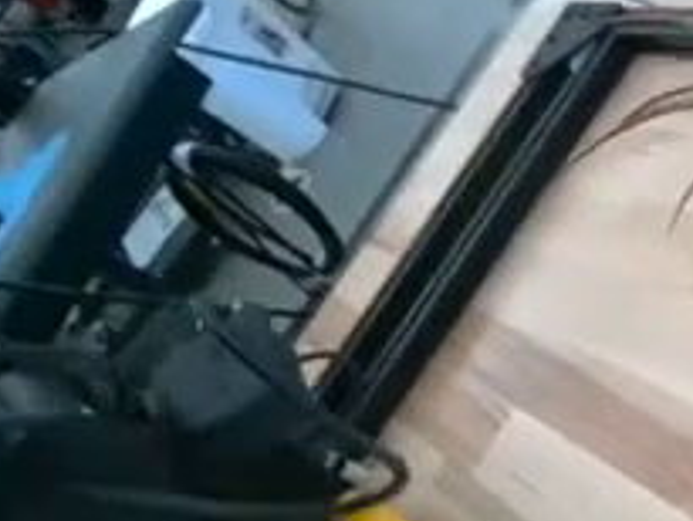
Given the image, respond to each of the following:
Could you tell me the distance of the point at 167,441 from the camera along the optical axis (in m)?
0.486

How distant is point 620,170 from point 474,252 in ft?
0.343

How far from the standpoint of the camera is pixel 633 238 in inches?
22.88

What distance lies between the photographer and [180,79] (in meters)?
1.100

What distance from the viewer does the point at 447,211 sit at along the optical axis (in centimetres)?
73.2

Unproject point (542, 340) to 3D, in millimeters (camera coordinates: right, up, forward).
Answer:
(107, -43, 596)

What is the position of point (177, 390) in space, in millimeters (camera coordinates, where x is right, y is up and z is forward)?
(-70, -57, 496)

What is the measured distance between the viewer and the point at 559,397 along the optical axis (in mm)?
554

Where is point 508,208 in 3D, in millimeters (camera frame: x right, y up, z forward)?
(101, 33, 686)

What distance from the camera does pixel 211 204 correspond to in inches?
64.44

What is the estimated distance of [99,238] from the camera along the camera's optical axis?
1.051 m

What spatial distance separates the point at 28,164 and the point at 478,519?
2.532ft

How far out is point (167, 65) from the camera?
43.04 inches

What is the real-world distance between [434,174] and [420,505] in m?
0.286

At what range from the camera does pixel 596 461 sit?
502 mm
